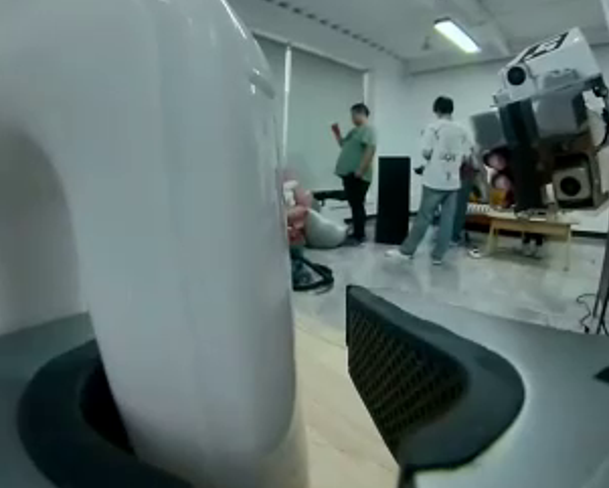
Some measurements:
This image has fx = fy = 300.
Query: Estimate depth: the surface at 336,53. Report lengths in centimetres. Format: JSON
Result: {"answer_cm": 382.7}
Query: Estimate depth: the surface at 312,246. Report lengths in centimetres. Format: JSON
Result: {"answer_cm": 340.5}
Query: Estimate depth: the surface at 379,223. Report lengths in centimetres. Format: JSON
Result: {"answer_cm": 375.8}
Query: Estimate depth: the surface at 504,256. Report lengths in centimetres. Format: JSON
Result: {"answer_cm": 317.1}
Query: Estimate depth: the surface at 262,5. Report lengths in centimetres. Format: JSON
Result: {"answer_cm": 279.9}
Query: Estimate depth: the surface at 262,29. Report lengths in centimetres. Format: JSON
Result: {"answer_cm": 294.5}
